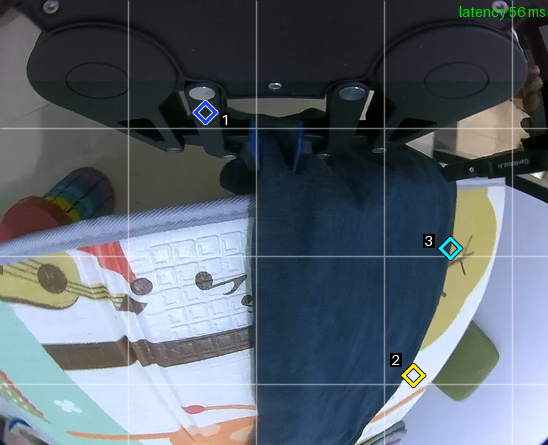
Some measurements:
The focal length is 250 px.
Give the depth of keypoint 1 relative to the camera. About 6.5 centimetres from the camera.
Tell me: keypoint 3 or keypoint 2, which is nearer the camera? Looks like keypoint 3.
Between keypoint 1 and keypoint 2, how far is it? Best guess: 60.7 centimetres.
